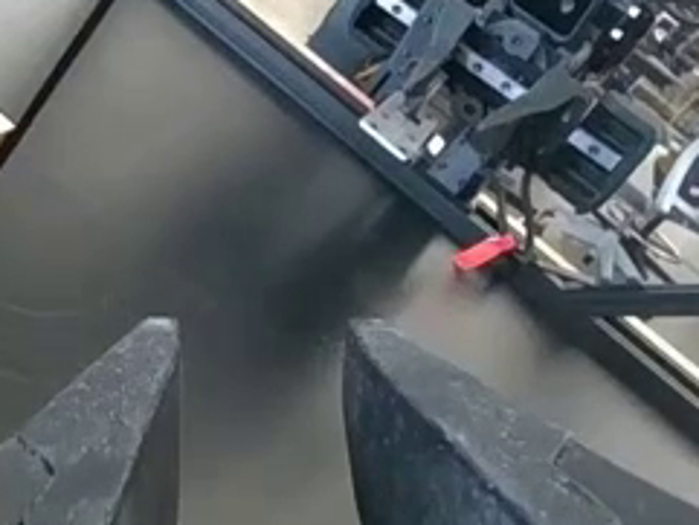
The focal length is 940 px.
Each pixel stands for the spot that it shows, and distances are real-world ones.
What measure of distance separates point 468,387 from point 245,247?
43.1cm

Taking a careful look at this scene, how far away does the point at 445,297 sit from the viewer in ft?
2.144

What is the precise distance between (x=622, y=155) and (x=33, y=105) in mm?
336

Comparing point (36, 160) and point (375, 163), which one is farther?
point (375, 163)

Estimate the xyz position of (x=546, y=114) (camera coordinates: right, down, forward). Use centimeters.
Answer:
(11.0, -8.6, 56.3)

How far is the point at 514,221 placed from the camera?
83.0 cm

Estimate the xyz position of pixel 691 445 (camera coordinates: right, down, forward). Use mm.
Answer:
(251, 135, 773)

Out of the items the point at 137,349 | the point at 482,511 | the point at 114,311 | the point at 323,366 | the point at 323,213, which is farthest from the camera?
the point at 323,213

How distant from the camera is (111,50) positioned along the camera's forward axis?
60.5cm

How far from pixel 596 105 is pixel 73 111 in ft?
0.979

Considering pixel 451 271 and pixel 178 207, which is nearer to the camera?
pixel 178 207

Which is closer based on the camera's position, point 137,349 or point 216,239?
point 137,349

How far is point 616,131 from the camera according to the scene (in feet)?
1.898

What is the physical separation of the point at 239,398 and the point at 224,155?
228mm

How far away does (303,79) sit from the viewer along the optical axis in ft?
2.554

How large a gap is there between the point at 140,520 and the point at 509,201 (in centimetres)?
79.1

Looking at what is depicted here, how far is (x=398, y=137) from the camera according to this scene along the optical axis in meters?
0.789

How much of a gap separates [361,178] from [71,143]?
0.294 meters

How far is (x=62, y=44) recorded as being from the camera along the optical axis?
557mm

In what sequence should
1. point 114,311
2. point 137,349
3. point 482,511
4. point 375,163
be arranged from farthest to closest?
1. point 375,163
2. point 114,311
3. point 137,349
4. point 482,511

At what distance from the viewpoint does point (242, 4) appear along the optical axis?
831mm

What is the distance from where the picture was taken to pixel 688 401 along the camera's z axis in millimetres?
805

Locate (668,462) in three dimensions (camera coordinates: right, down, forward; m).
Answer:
(0.214, 0.136, 0.707)
